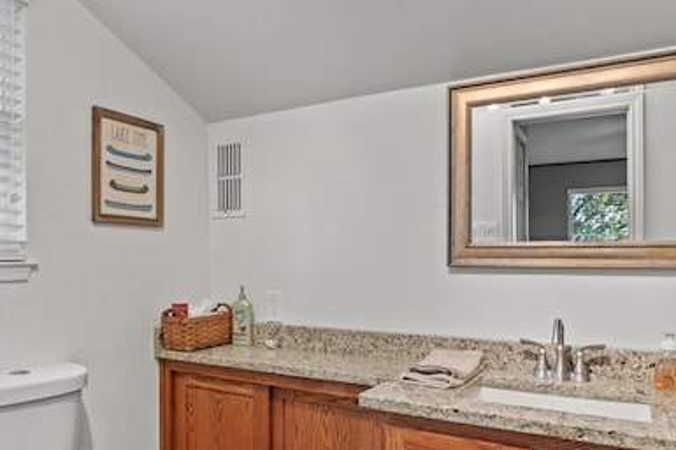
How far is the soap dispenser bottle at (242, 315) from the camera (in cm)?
260.2
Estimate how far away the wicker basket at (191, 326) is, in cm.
244.5
